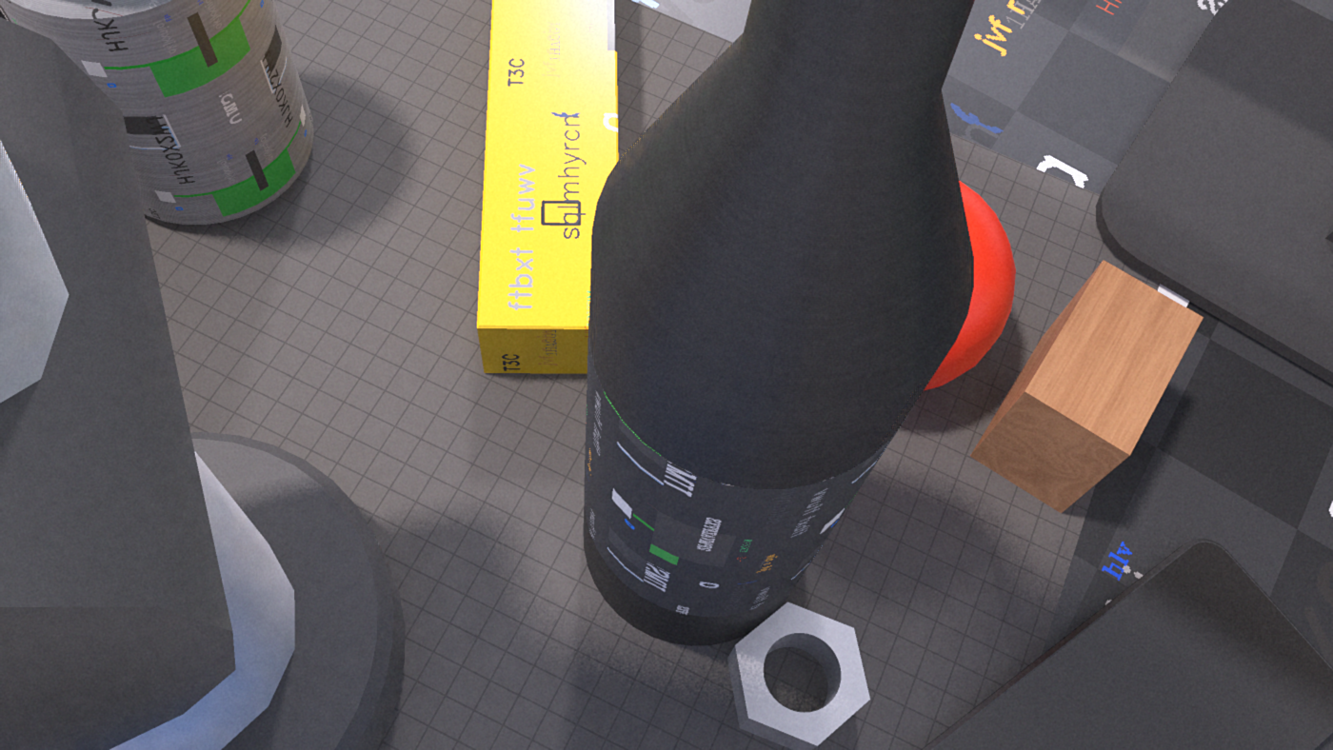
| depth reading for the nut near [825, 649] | 36 centimeters |
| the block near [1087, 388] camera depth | 36 centimeters |
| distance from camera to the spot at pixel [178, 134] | 38 centimeters |
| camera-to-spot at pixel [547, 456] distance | 40 centimeters |
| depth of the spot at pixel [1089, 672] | 37 centimeters |
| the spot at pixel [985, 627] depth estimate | 39 centimeters |
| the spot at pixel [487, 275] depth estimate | 39 centimeters |
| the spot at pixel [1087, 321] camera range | 38 centimeters |
